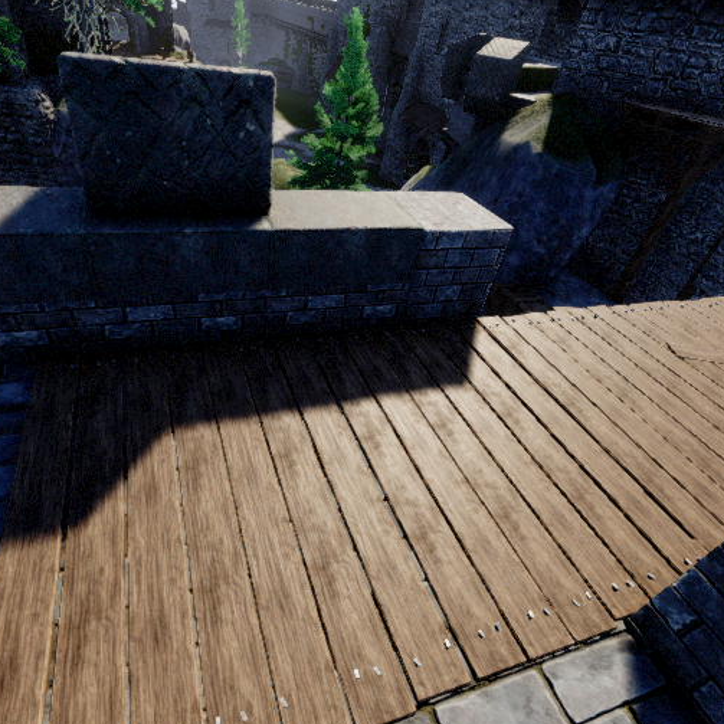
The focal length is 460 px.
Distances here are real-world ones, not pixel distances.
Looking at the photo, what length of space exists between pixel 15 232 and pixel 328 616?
313cm

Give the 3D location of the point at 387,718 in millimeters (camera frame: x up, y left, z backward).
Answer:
(-1622, -113, -2015)

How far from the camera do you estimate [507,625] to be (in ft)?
8.19

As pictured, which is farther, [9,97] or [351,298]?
[9,97]

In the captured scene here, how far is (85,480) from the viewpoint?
269 centimetres

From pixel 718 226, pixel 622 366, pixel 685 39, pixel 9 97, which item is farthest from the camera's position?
pixel 9 97

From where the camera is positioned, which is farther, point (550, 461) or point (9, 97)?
point (9, 97)

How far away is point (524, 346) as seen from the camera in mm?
4816

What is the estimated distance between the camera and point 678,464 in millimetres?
3768

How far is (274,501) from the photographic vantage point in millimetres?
2817

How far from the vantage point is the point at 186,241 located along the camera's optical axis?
11.2ft

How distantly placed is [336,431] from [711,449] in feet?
10.2

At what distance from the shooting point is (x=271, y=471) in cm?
300

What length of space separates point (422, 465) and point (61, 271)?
2.94m

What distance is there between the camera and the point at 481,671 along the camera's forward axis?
2.26m

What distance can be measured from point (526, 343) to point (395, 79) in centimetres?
5177

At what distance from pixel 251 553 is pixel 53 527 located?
3.68 feet

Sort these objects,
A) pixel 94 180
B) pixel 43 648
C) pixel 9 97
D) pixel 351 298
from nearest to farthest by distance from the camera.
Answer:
pixel 43 648 → pixel 94 180 → pixel 351 298 → pixel 9 97

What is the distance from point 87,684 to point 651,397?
4.76 meters

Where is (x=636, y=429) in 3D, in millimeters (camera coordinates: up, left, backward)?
(-582, -2278, -4030)

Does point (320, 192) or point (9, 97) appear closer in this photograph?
point (320, 192)

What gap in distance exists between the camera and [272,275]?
385 centimetres

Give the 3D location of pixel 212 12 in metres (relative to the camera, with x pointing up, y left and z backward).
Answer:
(59.39, 25.90, -80.22)
